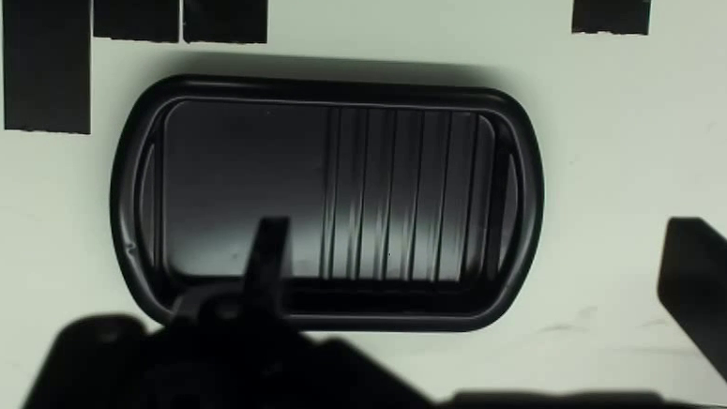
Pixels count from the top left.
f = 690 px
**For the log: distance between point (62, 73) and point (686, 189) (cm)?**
40.4

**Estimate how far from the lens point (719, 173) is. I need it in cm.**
46.6

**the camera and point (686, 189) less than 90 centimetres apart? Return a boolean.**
True

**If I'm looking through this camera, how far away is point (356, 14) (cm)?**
41.0

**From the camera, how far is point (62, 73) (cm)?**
39.8

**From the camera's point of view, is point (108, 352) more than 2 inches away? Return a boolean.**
True

